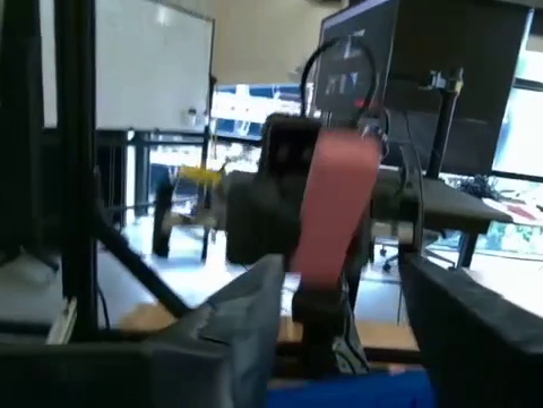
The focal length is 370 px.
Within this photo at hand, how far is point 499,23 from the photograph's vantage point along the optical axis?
103.78 inches

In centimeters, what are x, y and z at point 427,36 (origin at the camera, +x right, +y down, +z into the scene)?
(119.8, -128.8, 269.0)

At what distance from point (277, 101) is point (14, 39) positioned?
1.704 meters

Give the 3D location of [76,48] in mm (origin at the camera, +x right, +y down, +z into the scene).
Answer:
(-237, -191, 471)

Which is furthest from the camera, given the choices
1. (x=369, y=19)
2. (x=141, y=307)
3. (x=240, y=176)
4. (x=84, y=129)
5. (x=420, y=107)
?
(x=420, y=107)

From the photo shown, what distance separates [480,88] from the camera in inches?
108.81

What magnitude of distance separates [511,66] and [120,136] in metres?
3.035

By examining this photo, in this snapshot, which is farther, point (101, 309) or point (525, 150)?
point (525, 150)

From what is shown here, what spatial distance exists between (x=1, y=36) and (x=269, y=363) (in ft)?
9.791

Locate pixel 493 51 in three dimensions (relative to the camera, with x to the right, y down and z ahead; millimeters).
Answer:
(1747, -1201, 2688)

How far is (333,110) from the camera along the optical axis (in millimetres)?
1164

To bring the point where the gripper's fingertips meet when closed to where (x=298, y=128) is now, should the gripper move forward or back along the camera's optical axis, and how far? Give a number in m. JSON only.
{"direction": "forward", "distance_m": 0.158}

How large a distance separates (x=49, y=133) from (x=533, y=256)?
3.859m

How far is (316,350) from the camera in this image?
56.9cm

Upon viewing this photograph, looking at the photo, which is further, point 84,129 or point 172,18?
point 172,18

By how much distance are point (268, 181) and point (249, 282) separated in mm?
176

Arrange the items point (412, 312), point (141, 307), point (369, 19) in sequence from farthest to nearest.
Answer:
point (369, 19)
point (141, 307)
point (412, 312)

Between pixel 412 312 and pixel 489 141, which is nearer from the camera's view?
pixel 412 312

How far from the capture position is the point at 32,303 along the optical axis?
206.0cm

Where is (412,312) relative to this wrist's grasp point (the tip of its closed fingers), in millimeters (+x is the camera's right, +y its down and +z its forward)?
(15, 10, -14)

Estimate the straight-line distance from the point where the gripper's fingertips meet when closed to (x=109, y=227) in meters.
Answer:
0.487

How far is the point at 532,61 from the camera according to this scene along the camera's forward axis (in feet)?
8.997

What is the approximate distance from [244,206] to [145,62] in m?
2.543

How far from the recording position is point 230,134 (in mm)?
3038

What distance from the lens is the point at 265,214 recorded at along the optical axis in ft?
0.764

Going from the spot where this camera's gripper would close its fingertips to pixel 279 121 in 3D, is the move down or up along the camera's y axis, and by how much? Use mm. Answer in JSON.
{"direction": "up", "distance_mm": 78}

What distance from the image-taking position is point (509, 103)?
9.313ft
